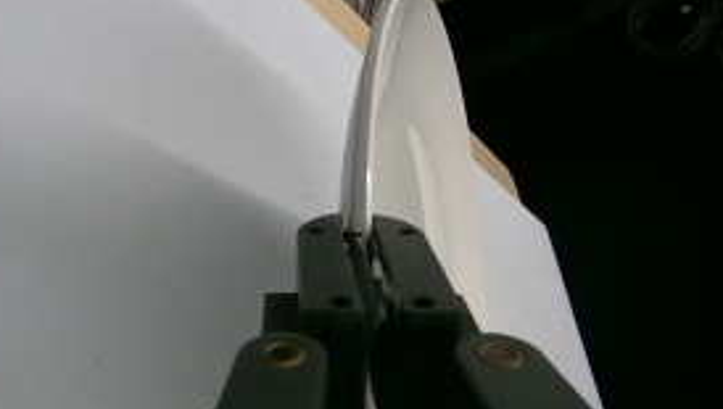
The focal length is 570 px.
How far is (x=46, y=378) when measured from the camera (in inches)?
5.73

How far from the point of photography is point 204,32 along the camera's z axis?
0.267 meters

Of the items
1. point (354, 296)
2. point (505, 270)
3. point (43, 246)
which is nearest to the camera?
point (354, 296)

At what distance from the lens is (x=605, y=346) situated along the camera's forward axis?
49.41 inches

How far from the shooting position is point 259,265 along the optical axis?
241mm

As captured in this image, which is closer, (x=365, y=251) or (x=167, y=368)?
(x=365, y=251)

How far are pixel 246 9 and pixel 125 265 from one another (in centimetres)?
17.9

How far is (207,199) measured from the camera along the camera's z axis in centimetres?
22.8

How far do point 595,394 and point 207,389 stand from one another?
2.077ft

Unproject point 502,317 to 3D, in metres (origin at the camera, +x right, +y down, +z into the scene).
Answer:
(0.119, 0.097, 0.499)

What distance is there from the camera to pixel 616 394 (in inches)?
48.29

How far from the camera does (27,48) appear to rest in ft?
0.587

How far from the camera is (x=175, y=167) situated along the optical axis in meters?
0.218

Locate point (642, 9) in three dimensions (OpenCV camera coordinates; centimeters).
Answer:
(44.8, -31.3, 97.2)

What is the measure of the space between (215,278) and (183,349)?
0.034 m

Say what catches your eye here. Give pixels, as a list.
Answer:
- round white plate (405, 117)

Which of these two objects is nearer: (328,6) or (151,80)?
(151,80)

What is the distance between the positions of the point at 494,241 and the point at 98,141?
0.434 meters
